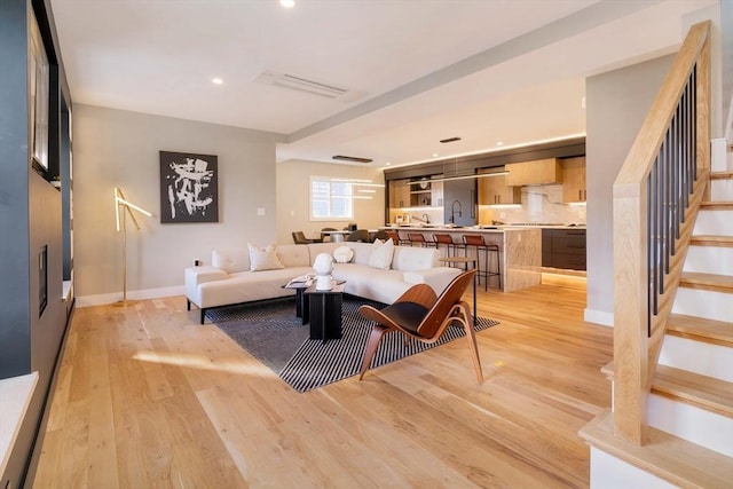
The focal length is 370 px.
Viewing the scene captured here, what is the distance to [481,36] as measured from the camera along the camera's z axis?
3.04 metres

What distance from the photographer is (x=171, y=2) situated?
8.55 feet

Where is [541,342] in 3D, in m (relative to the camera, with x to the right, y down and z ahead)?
(1.56, 0.88, 3.30)

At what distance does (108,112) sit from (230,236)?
2351 millimetres

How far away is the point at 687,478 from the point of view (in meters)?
1.10

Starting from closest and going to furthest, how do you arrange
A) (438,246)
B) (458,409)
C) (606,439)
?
(606,439), (458,409), (438,246)

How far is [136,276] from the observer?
17.3ft

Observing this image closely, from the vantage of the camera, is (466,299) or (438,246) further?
(438,246)

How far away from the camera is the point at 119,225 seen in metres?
5.05

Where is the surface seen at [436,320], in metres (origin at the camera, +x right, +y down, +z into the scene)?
(0.47, 0.51, 2.48)

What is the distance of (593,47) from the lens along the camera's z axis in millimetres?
2852

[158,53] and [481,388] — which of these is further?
[158,53]

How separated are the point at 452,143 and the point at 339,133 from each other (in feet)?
9.12

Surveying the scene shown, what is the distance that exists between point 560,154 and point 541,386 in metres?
6.00

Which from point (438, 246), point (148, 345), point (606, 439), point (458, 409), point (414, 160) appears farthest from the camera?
point (414, 160)

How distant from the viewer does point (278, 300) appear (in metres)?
4.97

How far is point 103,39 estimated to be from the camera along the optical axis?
3.13 meters

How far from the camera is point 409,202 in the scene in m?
10.9

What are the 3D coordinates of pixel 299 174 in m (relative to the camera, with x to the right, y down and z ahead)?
(-1.71, -1.79, 9.42)

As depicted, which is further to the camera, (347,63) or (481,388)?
(347,63)

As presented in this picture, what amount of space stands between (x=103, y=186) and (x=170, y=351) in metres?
3.15

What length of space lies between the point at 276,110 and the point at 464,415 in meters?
4.57

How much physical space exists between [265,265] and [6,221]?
323 cm
